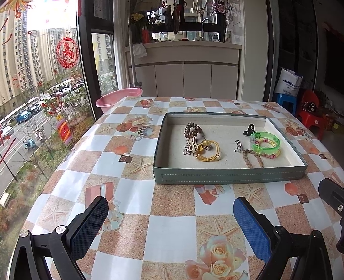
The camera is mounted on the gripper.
The table @ (174, 234) is at a depth of 16.3 centimetres.
Between the point at (45, 101) and the tray @ (230, 176), the one lying at greater depth is the point at (45, 101).
The range from the camera to the point at (71, 131) is 91.2 centimetres.
From the lens, the point at (230, 89) is about 149.0 centimetres away.
The vector from the point at (204, 217) to the tray @ (230, 176) has a length of 7.5 centimetres.
The point at (144, 63) lies at roughly 139.5 centimetres from the camera.
